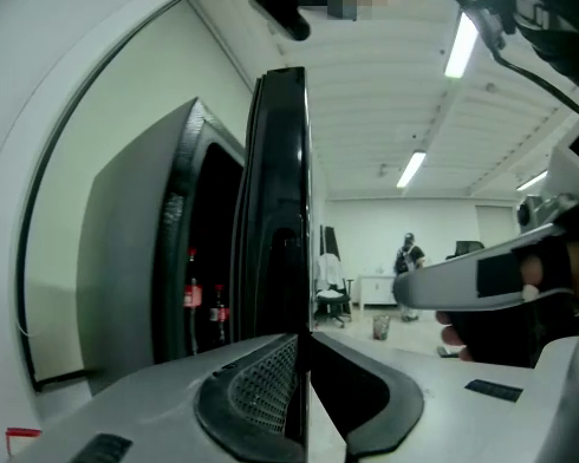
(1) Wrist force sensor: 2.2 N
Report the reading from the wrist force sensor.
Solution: The wrist force sensor reads 2.2 N.
(2) What depth would a depth sensor at the camera report for the surface at (429, 100)?
Solution: 1.73 meters
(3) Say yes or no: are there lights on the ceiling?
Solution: Yes, there are.
(4) The black fridge door at (279, 204) is it farther from camera than the surface at (325, 164)?
Solution: nope
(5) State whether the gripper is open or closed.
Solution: The gripper looks mostly closed, with its fingers around the edge of a black door.
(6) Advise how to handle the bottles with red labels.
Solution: Grip each bottle gently around its body and keep it upright so that it doesn't tip or spill.
